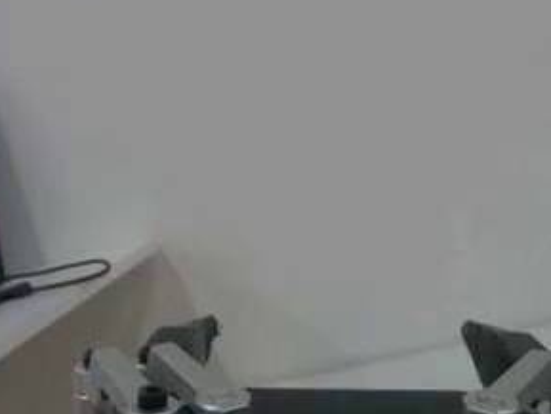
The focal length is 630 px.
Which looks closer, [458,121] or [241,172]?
[458,121]

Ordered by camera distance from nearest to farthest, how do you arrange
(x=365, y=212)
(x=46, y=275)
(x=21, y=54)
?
(x=46, y=275) → (x=365, y=212) → (x=21, y=54)

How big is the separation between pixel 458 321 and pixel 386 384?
11.8 cm

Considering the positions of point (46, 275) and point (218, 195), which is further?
point (218, 195)

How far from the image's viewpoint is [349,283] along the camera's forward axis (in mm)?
732

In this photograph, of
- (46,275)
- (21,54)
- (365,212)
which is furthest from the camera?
(21,54)

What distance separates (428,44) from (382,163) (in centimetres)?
13.9

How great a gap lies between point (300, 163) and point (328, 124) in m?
0.055

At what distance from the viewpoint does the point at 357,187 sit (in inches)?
27.97

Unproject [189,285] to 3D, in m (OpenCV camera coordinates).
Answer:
(-0.102, 0.093, 0.772)

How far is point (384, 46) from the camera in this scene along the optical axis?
2.218ft

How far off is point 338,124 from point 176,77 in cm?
19.7

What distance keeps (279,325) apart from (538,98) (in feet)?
1.290

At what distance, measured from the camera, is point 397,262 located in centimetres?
71.6

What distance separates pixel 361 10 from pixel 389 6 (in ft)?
0.103

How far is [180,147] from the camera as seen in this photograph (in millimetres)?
745

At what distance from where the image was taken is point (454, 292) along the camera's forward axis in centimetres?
70.9

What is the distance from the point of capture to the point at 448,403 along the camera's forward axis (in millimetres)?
166

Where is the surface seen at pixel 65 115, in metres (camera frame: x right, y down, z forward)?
(-0.251, -0.111, 0.767)

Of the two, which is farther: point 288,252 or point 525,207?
point 288,252

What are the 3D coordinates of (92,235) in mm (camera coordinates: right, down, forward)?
(-223, 34, 787)

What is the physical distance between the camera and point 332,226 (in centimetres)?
72.4

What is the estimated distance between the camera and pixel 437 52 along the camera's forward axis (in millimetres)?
665
